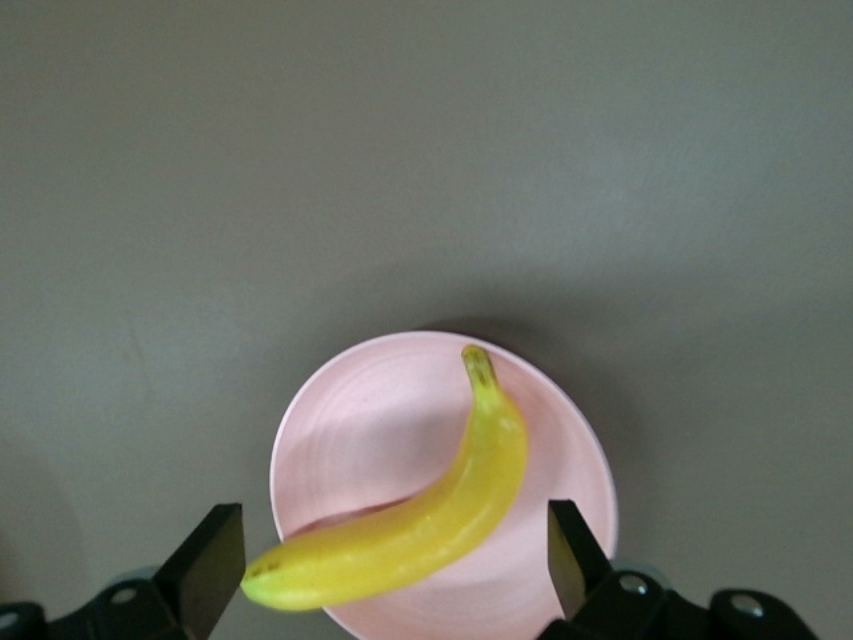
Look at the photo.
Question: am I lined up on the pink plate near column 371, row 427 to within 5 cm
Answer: yes

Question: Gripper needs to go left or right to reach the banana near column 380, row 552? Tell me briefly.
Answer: Left!

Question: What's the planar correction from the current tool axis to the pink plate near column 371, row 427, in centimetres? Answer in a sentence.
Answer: Move 2.3 cm left and 2.1 cm down.

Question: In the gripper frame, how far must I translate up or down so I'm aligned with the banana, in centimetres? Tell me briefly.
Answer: Approximately 7.7 cm down.

